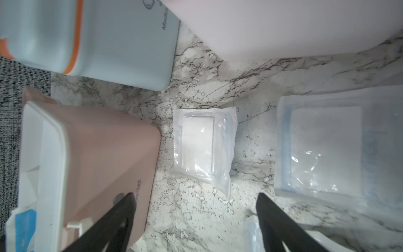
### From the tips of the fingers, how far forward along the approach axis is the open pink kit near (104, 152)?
6.5 centimeters in the pointing direction.

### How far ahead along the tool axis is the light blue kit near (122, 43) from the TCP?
10.6 centimeters more.

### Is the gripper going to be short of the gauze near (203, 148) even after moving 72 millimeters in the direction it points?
yes

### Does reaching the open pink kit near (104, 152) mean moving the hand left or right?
It's left for the open pink kit near (104, 152).

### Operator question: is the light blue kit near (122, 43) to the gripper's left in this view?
yes

